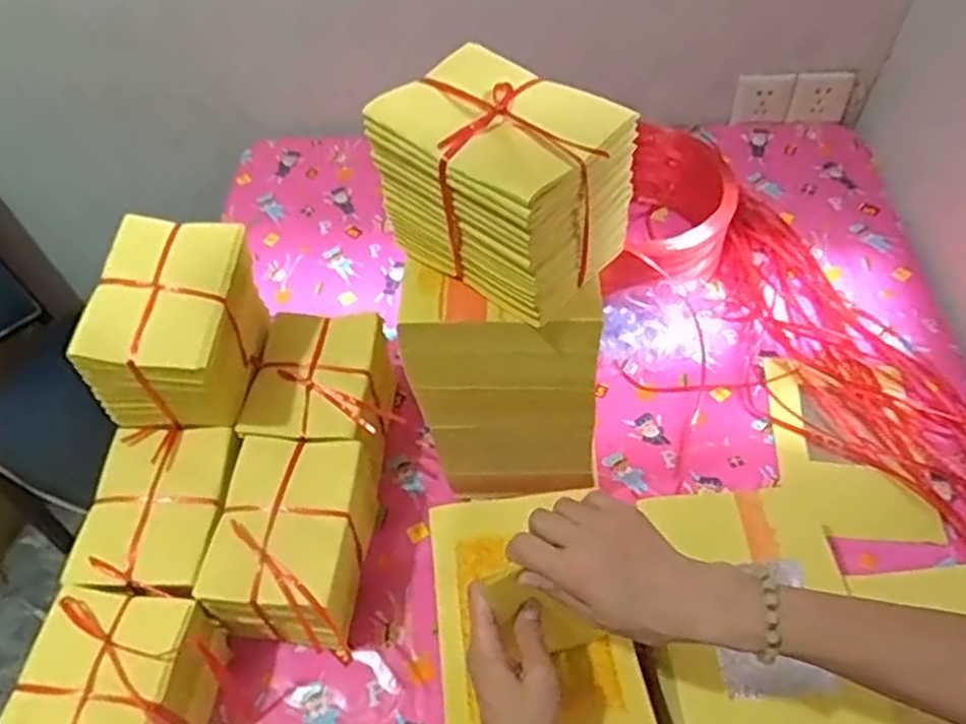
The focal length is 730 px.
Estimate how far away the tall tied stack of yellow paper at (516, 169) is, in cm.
56.5
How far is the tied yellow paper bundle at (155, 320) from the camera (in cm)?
72.1
